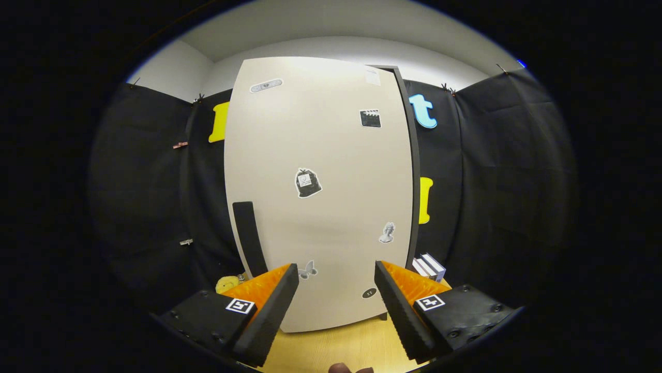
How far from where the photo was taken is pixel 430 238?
78.8 cm

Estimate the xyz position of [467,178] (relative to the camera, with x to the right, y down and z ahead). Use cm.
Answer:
(64.3, -7.9, 63.6)

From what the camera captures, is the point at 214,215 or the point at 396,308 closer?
the point at 396,308

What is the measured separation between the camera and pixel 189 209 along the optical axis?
0.850m

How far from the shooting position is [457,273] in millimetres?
628

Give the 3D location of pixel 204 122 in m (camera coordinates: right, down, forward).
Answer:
(-0.906, -0.565, 0.805)

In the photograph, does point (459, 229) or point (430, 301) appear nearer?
point (430, 301)

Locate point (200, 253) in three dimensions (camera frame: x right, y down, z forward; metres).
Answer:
(-0.957, 0.487, 0.846)

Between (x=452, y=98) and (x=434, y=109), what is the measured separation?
16.2 centimetres

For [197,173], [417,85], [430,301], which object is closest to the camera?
[430,301]

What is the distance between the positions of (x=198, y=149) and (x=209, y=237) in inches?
26.74

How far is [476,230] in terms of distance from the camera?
1.883 ft

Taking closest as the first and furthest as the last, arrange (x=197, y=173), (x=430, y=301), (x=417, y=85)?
(x=430, y=301) < (x=417, y=85) < (x=197, y=173)

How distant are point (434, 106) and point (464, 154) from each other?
33.3 cm

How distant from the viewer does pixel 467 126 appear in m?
0.575

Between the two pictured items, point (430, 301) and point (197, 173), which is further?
point (197, 173)

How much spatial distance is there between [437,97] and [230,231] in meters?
1.529

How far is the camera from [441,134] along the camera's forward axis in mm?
711

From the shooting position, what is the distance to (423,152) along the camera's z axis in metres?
0.738

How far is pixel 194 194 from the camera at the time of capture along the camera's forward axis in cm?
85.7

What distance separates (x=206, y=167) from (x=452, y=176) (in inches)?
57.17

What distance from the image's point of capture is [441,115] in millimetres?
690

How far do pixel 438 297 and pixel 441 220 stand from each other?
0.872 metres
